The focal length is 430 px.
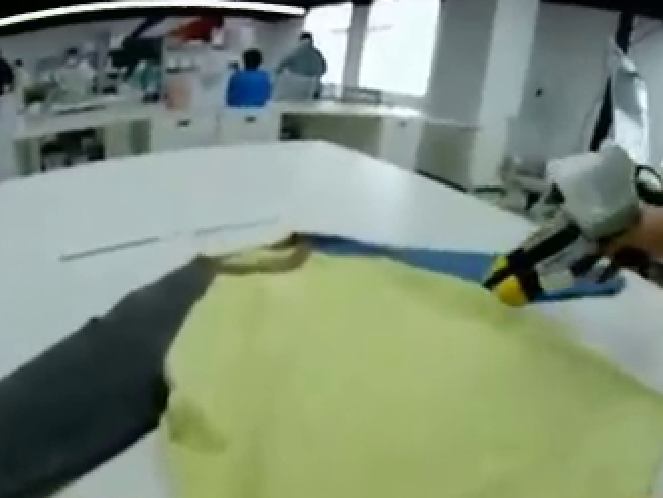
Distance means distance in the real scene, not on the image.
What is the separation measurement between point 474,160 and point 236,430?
13.742 feet

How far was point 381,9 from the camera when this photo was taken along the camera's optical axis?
550.9cm

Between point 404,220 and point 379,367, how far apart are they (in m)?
0.37

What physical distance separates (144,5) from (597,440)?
23.088 feet

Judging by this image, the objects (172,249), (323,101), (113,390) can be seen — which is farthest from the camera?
(323,101)

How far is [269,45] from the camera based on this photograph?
6.31 m

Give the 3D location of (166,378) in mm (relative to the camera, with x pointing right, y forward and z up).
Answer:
(-113, 264, -82)

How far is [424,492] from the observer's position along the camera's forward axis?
0.20 m

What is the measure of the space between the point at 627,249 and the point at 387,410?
27.2cm

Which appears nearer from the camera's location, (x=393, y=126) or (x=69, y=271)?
(x=69, y=271)

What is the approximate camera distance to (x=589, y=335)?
1.227 feet

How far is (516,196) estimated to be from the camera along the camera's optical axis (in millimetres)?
3406

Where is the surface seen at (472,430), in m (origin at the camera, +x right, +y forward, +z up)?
(0.090, 0.247, -0.115)

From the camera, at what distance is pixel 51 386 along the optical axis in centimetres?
24.8

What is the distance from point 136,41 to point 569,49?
5.59 m

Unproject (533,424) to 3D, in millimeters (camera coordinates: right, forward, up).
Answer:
(138, 253, -118)

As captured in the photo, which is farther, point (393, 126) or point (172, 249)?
point (393, 126)

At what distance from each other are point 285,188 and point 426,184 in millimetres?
313

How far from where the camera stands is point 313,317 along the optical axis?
359mm

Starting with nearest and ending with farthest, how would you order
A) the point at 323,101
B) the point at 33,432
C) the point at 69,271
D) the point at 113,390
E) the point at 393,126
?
the point at 33,432
the point at 113,390
the point at 69,271
the point at 393,126
the point at 323,101

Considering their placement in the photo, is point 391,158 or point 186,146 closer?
point 186,146

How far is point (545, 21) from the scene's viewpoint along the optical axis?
13.378 feet

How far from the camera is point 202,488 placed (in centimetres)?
19.4
